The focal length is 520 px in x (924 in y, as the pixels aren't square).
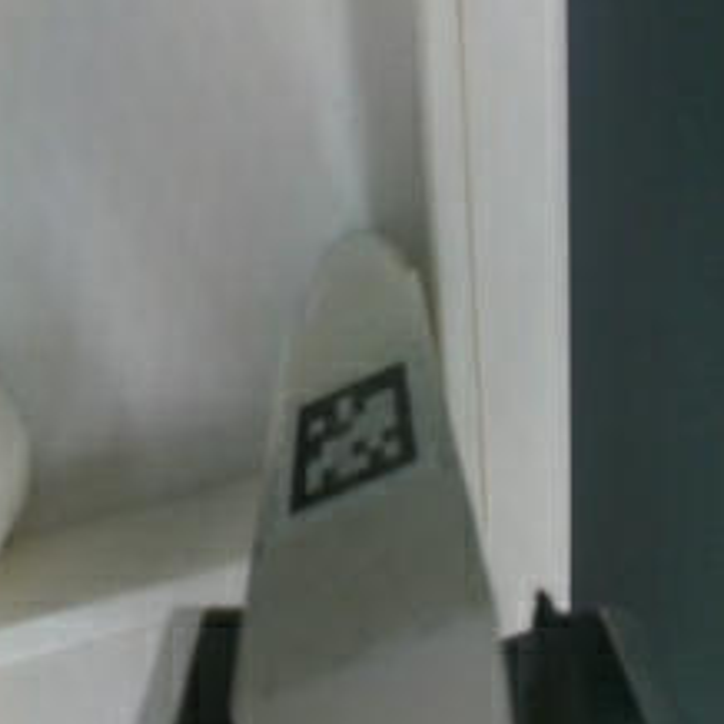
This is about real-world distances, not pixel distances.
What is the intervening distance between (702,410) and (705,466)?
12 mm

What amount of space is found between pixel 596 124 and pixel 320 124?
0.237 feet

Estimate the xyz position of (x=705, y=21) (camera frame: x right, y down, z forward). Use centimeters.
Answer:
(8.7, -4.9, 13.3)

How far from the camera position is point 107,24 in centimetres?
12.8

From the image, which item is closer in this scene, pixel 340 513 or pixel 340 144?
pixel 340 513

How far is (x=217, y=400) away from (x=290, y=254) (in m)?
0.033

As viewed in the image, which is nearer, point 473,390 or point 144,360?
point 473,390

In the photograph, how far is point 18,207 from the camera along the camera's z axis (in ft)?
0.449

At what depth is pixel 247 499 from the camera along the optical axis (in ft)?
0.485

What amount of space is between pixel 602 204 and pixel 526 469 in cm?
4.8

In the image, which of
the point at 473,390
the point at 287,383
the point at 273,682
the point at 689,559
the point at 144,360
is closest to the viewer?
the point at 273,682

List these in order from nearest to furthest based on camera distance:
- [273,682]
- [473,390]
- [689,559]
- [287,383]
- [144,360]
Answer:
[273,682], [287,383], [473,390], [144,360], [689,559]

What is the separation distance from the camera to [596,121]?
0.451 feet

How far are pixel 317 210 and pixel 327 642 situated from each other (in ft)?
0.285

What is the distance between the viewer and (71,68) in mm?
130

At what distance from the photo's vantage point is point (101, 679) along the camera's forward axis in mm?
139

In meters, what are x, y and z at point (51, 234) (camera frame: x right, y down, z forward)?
(-0.082, -0.019, 0.139)

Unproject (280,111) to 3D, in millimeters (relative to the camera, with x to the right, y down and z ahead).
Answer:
(-21, -36, 133)

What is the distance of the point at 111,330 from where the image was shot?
0.145m

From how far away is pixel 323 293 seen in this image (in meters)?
0.131

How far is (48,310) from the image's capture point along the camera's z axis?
0.143 m

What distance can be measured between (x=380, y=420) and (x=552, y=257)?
0.053 metres

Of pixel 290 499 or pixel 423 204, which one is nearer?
pixel 290 499
